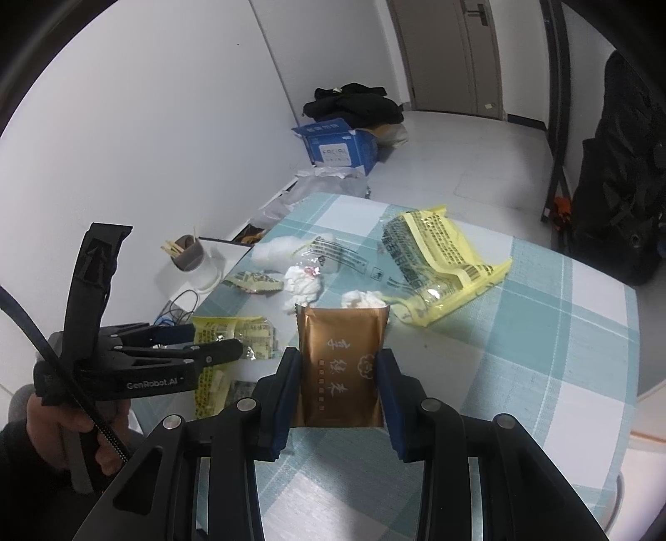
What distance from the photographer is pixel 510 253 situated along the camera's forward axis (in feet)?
0.678

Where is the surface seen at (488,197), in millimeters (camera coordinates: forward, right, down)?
(905, 632, -381)

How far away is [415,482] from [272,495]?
0.332 feet

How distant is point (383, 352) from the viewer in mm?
108

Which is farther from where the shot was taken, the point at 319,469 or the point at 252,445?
the point at 319,469

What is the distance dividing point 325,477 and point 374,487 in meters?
0.034

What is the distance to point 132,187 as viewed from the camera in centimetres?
59.9

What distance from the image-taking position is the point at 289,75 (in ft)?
3.016

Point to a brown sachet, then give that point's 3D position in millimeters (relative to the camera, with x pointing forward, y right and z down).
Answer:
[341, 366], at (108, 1, 34)

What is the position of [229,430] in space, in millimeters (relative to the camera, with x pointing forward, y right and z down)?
(61, -32, 41)

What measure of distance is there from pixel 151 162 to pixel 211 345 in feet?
2.772

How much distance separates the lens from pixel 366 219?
0.943 feet

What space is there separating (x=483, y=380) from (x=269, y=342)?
0.581 ft

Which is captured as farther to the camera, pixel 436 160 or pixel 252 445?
pixel 436 160

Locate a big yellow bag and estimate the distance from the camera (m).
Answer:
[437, 266], 0.206 m

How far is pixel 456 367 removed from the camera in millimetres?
165

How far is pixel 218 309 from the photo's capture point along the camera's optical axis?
0.861 ft

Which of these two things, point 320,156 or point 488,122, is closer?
point 320,156

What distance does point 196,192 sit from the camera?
81.6 cm
